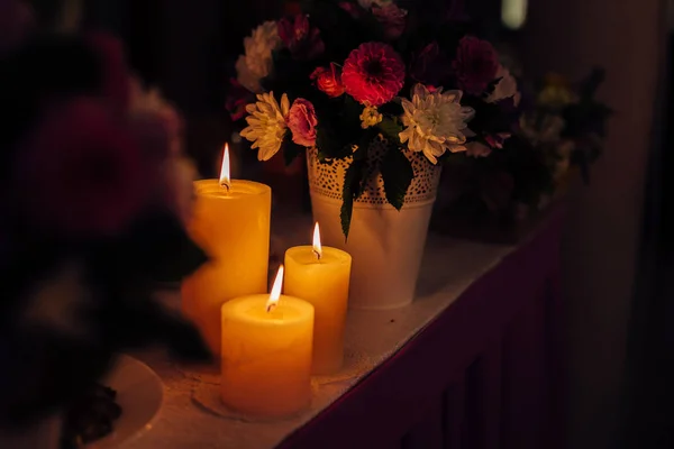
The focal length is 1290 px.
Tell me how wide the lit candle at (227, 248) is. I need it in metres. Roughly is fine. roughly 0.07 m
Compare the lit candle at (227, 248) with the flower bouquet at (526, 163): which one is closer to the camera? the lit candle
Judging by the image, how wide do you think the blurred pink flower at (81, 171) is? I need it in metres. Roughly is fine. roughly 0.08 m
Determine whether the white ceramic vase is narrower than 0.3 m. yes
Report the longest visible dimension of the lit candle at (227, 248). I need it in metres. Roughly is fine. roughly 0.17 m
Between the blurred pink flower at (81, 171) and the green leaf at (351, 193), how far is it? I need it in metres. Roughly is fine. roughly 0.46 m
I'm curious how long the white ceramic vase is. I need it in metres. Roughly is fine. roughly 0.15 m
